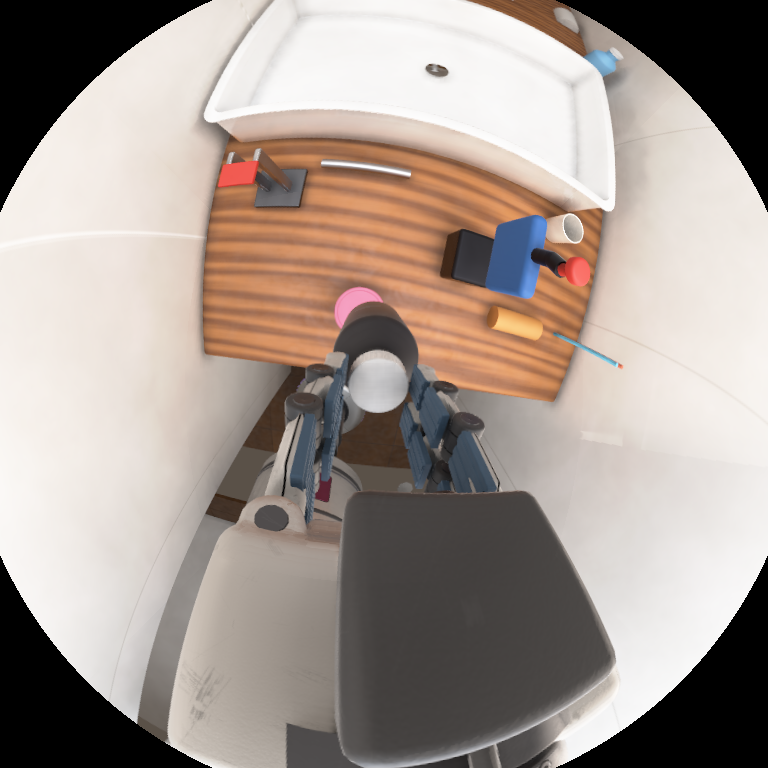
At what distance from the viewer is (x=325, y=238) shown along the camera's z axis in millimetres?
447

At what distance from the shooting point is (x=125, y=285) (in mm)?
228

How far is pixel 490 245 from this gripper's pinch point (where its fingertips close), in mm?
409

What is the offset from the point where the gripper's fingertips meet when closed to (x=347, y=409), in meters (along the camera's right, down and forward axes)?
(-0.169, 0.107, 1.044)

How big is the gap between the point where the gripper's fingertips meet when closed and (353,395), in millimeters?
17

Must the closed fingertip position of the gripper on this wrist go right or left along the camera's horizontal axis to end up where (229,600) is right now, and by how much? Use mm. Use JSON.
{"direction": "left", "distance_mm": 21}

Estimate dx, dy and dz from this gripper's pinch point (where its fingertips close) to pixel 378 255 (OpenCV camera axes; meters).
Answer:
(-0.007, -0.275, 0.321)

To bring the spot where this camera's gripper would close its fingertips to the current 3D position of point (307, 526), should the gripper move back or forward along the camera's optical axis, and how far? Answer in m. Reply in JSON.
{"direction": "back", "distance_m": 0.099}

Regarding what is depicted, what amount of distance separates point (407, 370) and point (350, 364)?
44mm

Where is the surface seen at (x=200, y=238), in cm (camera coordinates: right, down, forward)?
(-40.9, -32.4, 39.4)

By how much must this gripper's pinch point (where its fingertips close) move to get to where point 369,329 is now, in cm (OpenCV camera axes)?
(-0.6, -5.3, 3.1)

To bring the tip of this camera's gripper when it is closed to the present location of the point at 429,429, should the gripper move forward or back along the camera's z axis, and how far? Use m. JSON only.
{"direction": "back", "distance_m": 0.031}

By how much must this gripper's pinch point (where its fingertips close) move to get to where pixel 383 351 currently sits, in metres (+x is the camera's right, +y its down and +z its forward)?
(0.004, -0.034, 0.009)

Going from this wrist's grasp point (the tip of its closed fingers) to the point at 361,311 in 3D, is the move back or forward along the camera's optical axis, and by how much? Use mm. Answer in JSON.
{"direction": "forward", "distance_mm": 69}

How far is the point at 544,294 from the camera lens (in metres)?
0.515

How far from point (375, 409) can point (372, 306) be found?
11.7 centimetres

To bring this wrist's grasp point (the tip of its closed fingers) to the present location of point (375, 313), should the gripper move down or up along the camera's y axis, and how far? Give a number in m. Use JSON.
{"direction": "up", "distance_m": 0.069}

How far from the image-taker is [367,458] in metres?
1.851

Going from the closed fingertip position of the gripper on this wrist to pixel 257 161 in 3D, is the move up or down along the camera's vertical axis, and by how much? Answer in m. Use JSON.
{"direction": "up", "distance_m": 0.323}
